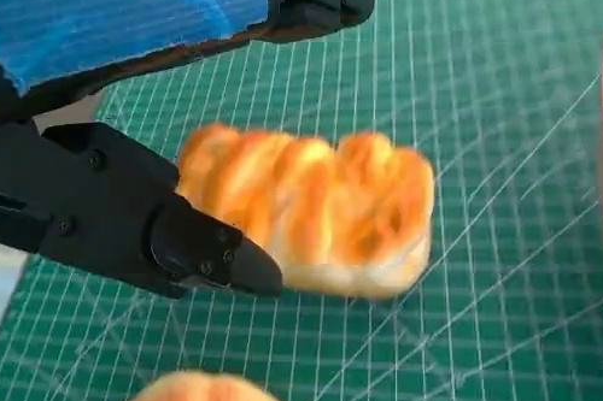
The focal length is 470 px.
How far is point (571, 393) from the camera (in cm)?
16.1
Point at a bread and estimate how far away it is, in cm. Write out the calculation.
Position in the image: (341, 214)
Edge pixels: (300, 289), (308, 139)
Apparent span = sqrt((308 - 300)**2 + (289 - 139)**2) = 150 px
True span ~ 6.1 cm
Distance from the camera = focal length * true span / apparent span = 470 * 6.1 / 150 = 19.1 cm
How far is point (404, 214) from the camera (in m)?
0.17
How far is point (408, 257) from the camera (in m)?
0.17
